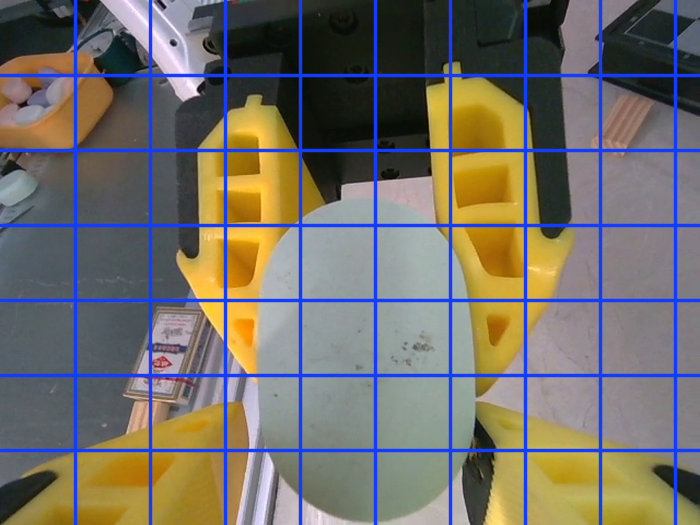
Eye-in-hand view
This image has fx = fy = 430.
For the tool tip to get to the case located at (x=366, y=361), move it 2 mm to the right, 24 mm up and 8 mm back.
